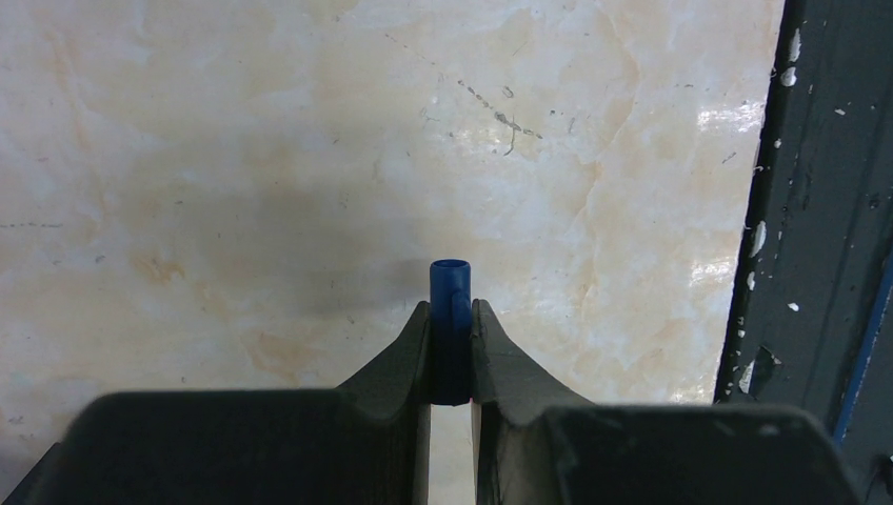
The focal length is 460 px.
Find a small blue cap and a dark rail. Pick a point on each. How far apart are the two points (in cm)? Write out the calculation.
Small blue cap: at (450, 282), depth ≈ 11.8 cm
Dark rail: at (821, 210), depth ≈ 17.4 cm
Offset in the image plane ≈ 14.6 cm
Depth offset = 17.4 - 11.8 = 5.6 cm
Distance = √(offset in the image plane² + depth offset²) = √(14.6² + 5.6²) = 15.6 cm
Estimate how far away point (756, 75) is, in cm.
15.3
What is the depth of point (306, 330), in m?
0.157
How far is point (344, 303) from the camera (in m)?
0.156
